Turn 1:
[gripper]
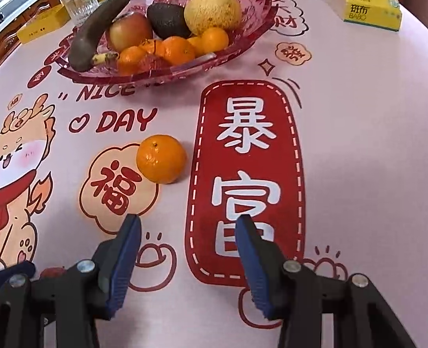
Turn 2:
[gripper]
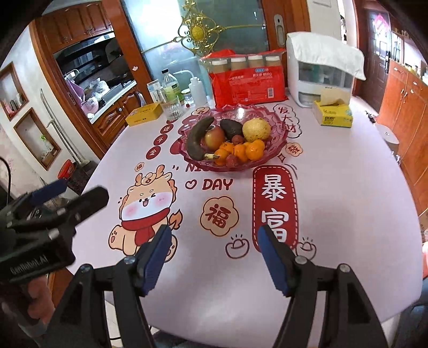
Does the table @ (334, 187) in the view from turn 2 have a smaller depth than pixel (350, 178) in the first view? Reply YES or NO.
NO
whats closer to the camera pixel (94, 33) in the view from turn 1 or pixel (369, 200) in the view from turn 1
pixel (369, 200) in the view from turn 1
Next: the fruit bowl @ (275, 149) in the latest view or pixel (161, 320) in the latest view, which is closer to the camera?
pixel (161, 320) in the latest view
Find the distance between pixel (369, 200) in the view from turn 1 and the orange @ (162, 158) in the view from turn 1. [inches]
7.0
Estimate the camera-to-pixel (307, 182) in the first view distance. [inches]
7.5
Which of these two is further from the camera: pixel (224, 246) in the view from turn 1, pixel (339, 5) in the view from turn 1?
pixel (339, 5) in the view from turn 1
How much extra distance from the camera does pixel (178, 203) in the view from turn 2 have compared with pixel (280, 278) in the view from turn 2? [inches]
12.1
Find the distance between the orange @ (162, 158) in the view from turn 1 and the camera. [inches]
7.1
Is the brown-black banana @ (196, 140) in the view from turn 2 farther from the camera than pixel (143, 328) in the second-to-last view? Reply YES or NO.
YES
